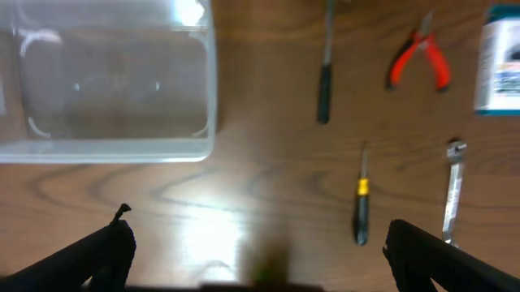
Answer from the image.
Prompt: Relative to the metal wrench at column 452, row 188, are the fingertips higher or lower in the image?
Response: In the image, the fingertips appear lower than the metal wrench at column 452, row 188.

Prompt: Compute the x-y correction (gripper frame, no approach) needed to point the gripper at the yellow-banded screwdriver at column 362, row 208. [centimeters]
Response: The gripper should go 15.1 cm right and 17.0 cm down.

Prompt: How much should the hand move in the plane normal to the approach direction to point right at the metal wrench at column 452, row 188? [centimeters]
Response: Aligning the claw with the metal wrench at column 452, row 188 in the end effector's frame takes 28.7 cm right and 14.8 cm down.

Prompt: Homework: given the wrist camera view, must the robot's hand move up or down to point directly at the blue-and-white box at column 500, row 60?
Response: Up from the camera's view.

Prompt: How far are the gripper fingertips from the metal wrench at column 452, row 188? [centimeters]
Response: 41.1 cm in a straight line.

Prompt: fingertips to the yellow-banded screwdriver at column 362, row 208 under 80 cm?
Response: Yep.

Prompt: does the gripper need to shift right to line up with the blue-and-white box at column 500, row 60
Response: Yep.

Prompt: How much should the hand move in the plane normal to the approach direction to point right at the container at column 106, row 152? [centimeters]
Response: Aligning the claw with the container at column 106, row 152 in the gripper frame takes 22.9 cm left and 10.2 cm down.

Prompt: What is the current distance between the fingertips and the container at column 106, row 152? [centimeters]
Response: 37.6 cm.

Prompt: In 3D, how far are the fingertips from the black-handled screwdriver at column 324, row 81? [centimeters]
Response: Approximately 31.2 cm.

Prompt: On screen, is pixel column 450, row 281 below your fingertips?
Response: Yep.

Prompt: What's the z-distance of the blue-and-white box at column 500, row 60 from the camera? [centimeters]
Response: Its depth is about 34.4 cm.

